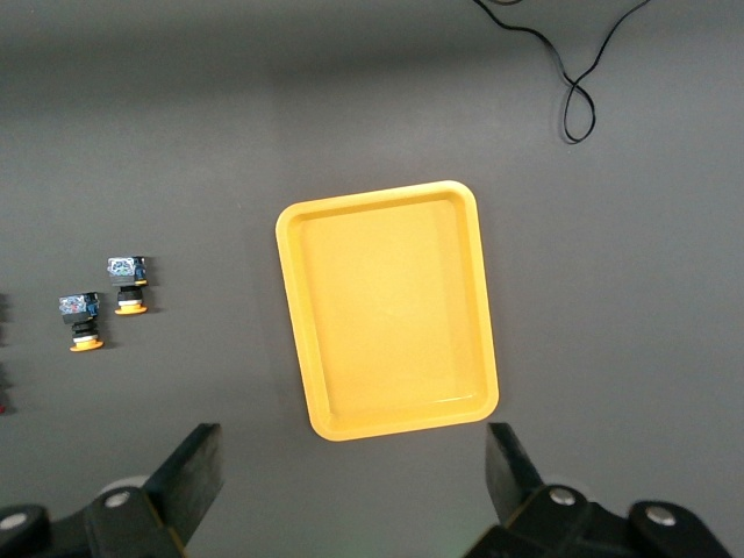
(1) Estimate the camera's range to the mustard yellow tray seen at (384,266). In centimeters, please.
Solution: 62.3
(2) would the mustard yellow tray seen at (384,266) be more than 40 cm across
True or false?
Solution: False.
